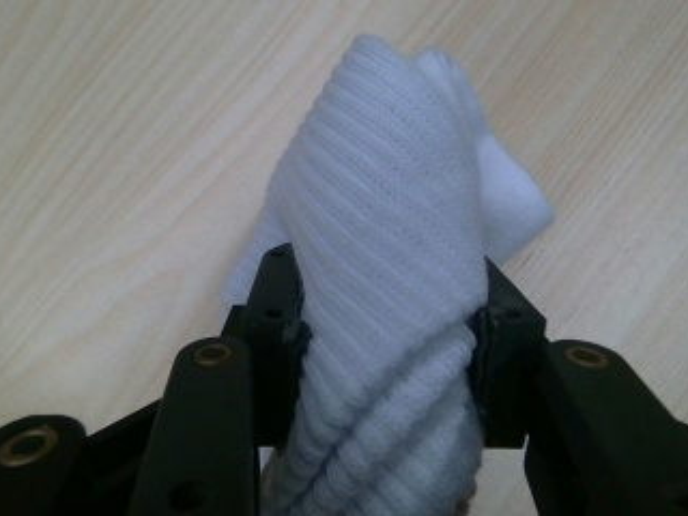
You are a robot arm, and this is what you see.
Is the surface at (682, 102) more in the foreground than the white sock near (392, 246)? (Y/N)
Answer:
N.
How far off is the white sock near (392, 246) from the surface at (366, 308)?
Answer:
1.2 centimeters.
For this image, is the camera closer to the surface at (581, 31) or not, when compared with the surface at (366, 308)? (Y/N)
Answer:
N.
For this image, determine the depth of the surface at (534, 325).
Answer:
7.8 centimeters.
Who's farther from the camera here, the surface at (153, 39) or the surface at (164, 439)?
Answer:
The surface at (153, 39).
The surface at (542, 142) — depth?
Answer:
16.6 centimeters.
